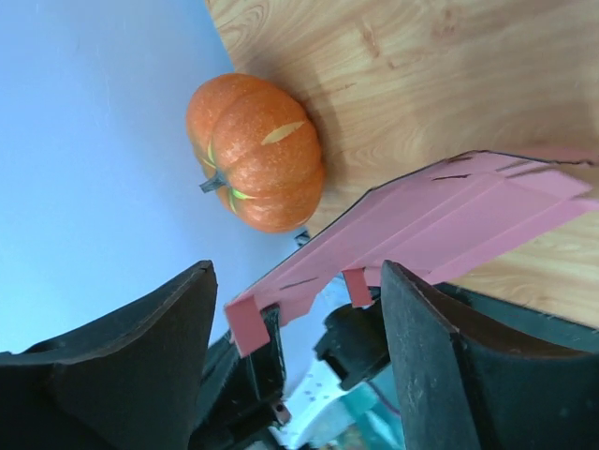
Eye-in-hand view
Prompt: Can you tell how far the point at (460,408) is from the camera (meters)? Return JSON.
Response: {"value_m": 0.076}

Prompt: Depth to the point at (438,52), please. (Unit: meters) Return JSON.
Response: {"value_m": 0.326}

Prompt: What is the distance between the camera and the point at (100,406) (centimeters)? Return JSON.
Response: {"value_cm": 6.4}

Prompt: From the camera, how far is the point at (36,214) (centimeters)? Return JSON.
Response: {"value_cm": 59.3}

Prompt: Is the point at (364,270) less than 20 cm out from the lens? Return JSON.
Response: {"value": false}

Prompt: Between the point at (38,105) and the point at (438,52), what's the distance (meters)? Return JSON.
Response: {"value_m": 0.554}

